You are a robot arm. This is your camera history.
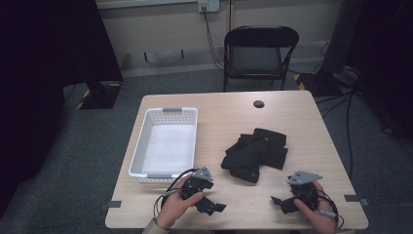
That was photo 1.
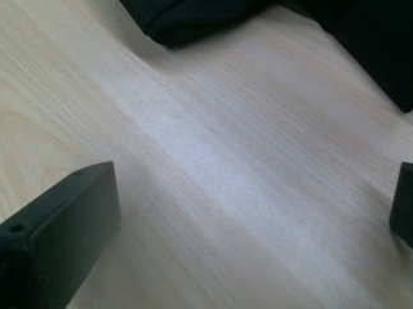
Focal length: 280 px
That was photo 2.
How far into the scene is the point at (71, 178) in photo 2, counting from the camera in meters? 0.08
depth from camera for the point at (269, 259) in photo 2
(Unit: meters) 0.09
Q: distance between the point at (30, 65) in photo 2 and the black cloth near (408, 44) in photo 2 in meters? 0.16
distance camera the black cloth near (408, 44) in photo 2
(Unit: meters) 0.10
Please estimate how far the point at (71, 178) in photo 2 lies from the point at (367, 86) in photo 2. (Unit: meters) 0.12
